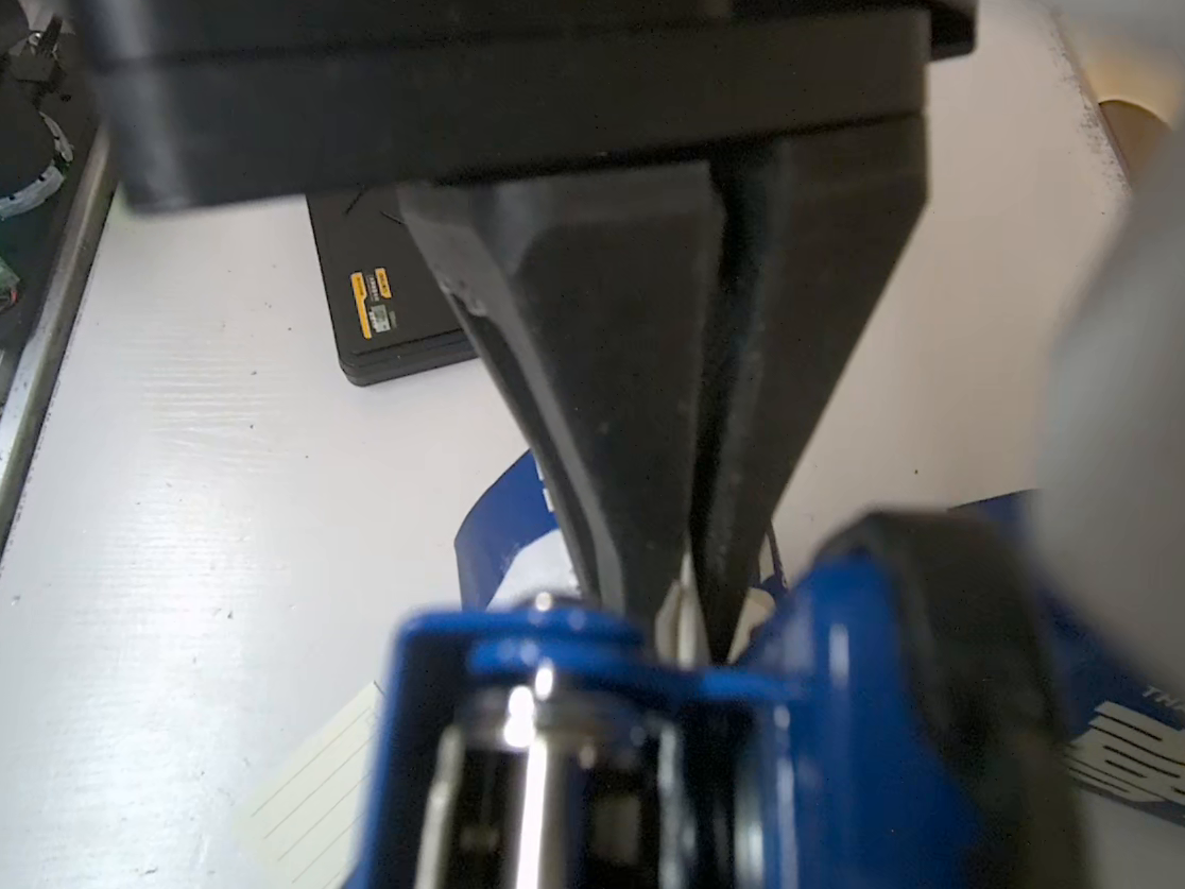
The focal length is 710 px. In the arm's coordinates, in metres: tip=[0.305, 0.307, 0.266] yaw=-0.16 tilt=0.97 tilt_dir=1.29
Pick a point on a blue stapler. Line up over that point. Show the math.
Blue stapler: at (677, 790)
Spot straight below the gripper: (515, 774)
Offset right in the image ≈ -0.005 m (measured in the arm's xy plane; from this camera angle, the point appears right of the landing spot)
Offset up in the image ≈ -0.002 m
Image right, in the arm's axes = (cos(yaw), sin(yaw)) = (cos(-0.16), sin(-0.16)) = (0.987, -0.159)
Image up, in the arm's axes = (-sin(yaw), cos(yaw)) = (0.159, 0.987)
Move = offset right * image right + offset up * image up = -0.005 * (0.987, -0.159) + (-0.002) * (0.159, 0.987) = (-0.005, -0.001) m
Target = tip + move = (0.305, 0.307) + (-0.005, -0.001) = (0.300, 0.306) m
Distance to move = sqrt((-0.005)^2 + (-0.001)^2) = 0.005 m
Lined up already (within 0.02 m)? 0.005 < 0.02, so yes
